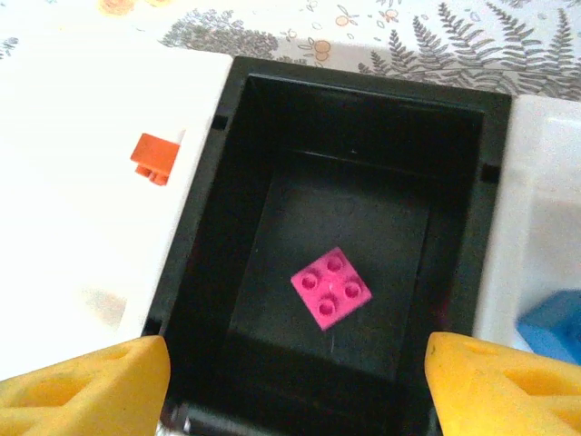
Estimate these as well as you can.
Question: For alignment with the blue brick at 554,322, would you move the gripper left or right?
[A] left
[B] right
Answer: B

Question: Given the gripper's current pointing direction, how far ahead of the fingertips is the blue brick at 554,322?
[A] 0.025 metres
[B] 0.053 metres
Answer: B

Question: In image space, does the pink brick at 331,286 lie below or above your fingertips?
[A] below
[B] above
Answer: B

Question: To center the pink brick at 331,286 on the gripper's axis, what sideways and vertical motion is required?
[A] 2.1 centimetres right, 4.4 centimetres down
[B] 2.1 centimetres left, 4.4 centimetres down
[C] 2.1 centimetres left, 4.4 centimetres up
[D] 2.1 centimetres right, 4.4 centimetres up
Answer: A

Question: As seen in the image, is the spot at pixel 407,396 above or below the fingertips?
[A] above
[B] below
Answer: B

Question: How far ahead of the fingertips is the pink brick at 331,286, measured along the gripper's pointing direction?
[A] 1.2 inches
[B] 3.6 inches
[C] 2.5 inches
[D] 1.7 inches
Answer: B

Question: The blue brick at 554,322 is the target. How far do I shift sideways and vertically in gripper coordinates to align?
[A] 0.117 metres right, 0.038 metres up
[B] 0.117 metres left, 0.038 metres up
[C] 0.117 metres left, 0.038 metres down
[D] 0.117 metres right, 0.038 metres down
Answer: D

